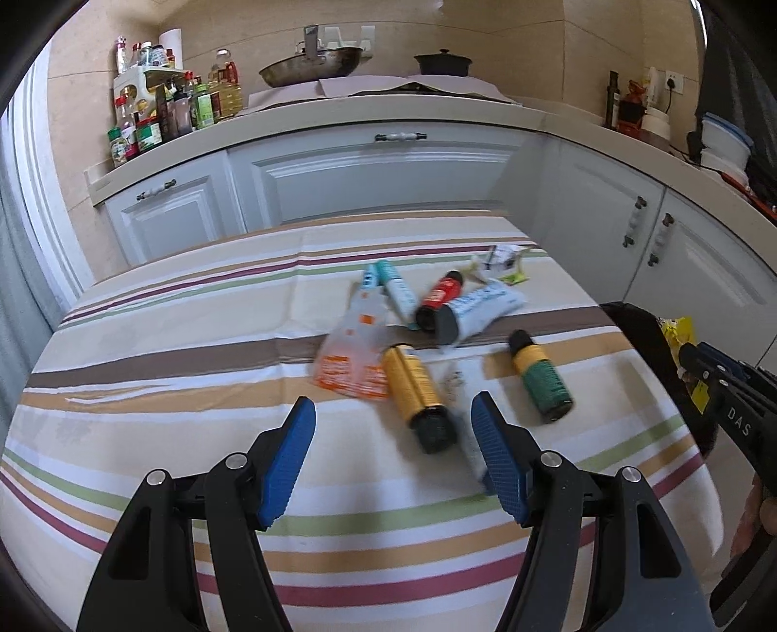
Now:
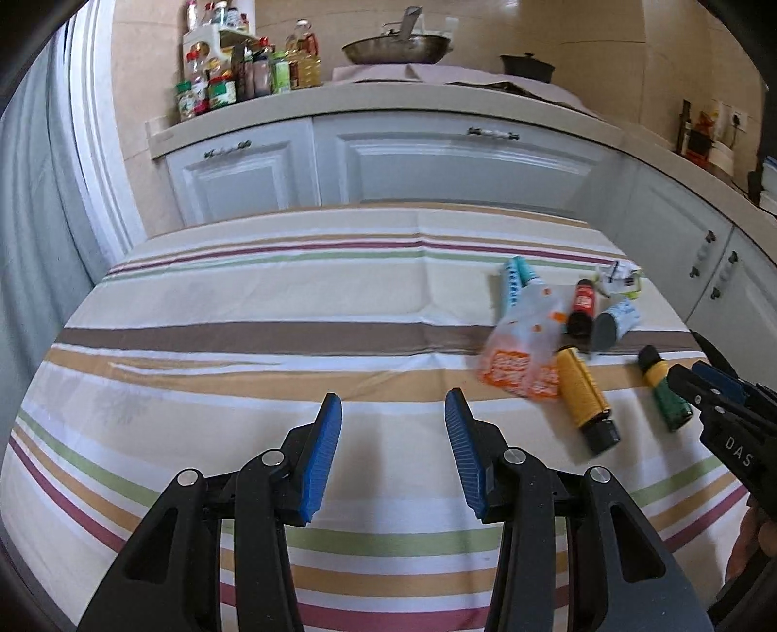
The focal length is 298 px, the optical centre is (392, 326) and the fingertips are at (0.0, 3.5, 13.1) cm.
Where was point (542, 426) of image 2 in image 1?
[374, 424]
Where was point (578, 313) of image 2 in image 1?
[424, 309]
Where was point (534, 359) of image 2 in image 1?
[355, 362]
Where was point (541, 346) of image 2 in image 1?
[358, 349]
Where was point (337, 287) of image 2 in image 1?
[221, 314]
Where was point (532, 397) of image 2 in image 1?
[362, 397]
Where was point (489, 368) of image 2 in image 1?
[321, 373]
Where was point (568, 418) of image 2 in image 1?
[398, 415]
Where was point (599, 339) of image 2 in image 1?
[445, 332]
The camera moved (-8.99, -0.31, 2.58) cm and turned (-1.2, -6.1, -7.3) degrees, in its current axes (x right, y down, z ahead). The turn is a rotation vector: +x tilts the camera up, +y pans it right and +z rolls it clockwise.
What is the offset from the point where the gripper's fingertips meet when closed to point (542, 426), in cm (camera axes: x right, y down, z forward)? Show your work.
Match in image 1: (374, 424)
Lens distortion: too large to triangulate
Estimated depth ≈ 15.2 cm
Right of the camera ≈ 8.7 cm
Down from the camera ≈ 5.9 cm
From the fingertips = (right, down, depth) − fingertips = (8.7, 5.9, 15.2) − (0.0, 3.5, 13.1) = (8.7, 2.4, 2.1) cm
Would the fingertips close on that exact spot? no
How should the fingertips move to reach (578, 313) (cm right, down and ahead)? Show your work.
Match in image 1: (424, 309)
Lens distortion: too large to triangulate
Estimated depth ≈ 19.0 cm
Right of the camera ≈ 13.7 cm
Down from the camera ≈ -1.0 cm
From the fingertips = (right, down, depth) − fingertips = (13.7, -1.0, 19.0) − (0.0, 3.5, 13.1) = (13.7, -4.5, 5.9) cm
Would the fingertips close on that exact spot? no
